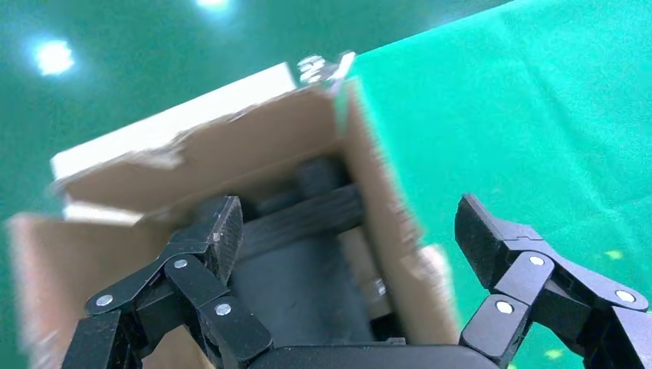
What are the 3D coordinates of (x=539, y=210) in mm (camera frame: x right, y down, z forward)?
(281, 29, 439)

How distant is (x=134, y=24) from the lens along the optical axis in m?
0.543

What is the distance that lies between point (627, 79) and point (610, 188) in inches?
6.19

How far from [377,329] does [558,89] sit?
40.9 centimetres

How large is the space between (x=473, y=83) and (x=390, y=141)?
0.144 metres

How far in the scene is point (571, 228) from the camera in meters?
0.436

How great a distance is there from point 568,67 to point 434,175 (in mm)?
247

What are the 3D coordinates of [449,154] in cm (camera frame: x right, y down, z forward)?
(16.5, -4.7, 45.1)

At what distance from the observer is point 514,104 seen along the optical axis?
1.503 ft

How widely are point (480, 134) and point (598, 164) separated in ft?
0.532

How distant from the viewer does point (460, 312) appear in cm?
42.5

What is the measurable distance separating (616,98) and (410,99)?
0.284 meters

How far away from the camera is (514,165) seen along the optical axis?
0.446 metres

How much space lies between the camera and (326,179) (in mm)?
406

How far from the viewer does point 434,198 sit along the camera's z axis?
0.444 meters

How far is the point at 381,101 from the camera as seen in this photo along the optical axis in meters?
0.462

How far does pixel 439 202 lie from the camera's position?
1.454ft

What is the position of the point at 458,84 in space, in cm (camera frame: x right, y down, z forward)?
(18.3, -14.5, 46.3)
